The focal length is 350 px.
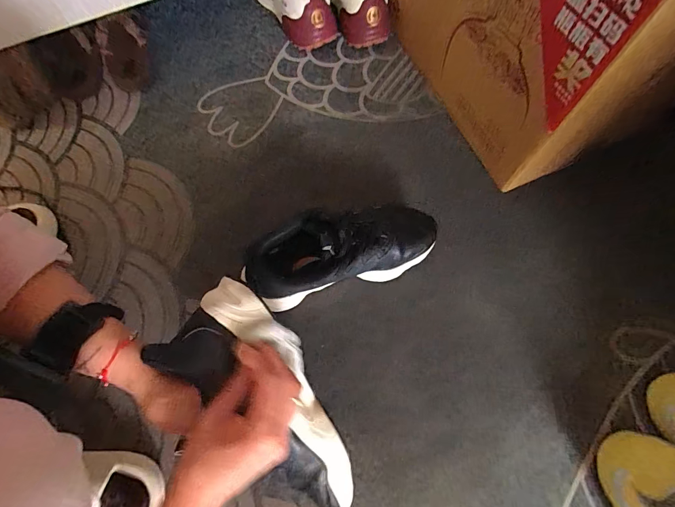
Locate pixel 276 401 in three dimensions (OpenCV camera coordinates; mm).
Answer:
(-50, 120, 285)

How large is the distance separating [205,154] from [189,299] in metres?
0.255

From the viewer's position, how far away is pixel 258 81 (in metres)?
0.661

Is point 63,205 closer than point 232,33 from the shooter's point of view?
Yes

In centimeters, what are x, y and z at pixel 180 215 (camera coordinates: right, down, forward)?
(-25.7, -6.2, 57.4)

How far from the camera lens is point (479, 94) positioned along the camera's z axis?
527 mm

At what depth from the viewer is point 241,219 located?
0.580 metres

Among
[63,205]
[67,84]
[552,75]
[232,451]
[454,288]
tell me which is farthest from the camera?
[67,84]

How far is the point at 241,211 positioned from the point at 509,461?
1.702 feet

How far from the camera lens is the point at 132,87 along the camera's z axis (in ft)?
2.141

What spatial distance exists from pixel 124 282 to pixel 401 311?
417 millimetres

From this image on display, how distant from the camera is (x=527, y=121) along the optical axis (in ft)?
1.532

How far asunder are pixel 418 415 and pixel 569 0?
48.7 cm

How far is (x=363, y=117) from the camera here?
63.0 centimetres

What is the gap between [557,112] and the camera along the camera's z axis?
0.413 m

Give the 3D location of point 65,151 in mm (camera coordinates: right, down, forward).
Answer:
(-479, -180, 617)

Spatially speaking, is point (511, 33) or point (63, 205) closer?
point (511, 33)

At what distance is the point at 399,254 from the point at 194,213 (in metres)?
0.342

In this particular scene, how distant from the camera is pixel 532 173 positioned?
0.536 m

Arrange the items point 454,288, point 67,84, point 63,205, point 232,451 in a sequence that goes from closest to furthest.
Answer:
1. point 232,451
2. point 454,288
3. point 63,205
4. point 67,84

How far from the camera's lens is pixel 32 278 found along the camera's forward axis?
1.033ft

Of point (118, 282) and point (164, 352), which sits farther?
point (118, 282)

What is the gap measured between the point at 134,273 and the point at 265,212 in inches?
8.68
